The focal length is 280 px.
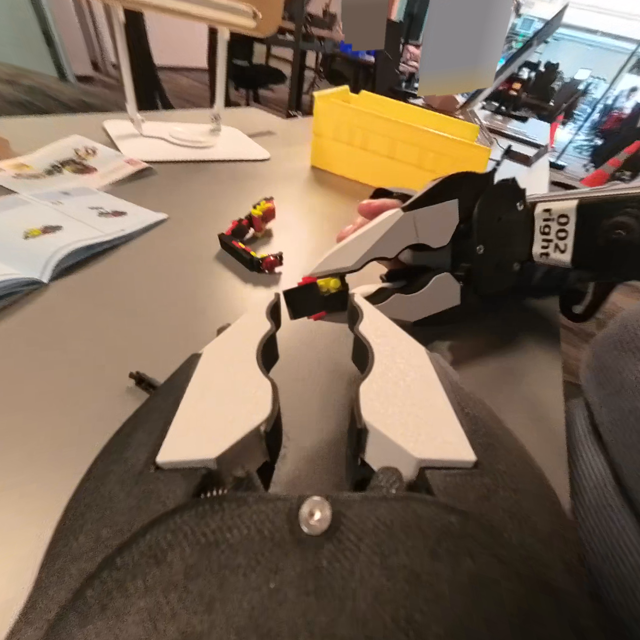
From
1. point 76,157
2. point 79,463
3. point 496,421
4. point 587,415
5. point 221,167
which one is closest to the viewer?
point 496,421

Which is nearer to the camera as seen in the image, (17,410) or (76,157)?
(17,410)

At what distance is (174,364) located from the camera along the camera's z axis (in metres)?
0.189

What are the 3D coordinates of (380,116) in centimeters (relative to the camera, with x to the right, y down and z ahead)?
(8.9, -30.3, 42.6)

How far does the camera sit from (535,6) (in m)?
4.129

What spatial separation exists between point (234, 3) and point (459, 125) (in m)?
0.428

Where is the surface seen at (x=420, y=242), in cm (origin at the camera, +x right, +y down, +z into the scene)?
(5.9, -4.5, 16.5)

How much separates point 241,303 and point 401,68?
3017 millimetres

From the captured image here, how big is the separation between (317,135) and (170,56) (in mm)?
5386

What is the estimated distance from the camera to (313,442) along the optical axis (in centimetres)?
17.2

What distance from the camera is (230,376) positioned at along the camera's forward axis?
0.276ft

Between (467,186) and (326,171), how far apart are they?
0.399 m

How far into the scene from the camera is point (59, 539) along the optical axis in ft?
0.162

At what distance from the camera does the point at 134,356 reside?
18.6cm

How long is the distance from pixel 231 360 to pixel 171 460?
0.111ft

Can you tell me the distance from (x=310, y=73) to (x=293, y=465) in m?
5.439

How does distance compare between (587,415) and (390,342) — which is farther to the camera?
(587,415)

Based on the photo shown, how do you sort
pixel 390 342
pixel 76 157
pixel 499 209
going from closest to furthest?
pixel 390 342 → pixel 499 209 → pixel 76 157

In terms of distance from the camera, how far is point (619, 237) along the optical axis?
0.142m

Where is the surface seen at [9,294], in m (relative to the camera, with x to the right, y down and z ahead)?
(-0.220, -0.017, 0.197)

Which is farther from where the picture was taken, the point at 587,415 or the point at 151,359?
the point at 587,415

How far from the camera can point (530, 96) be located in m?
2.975

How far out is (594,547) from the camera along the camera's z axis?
0.602ft
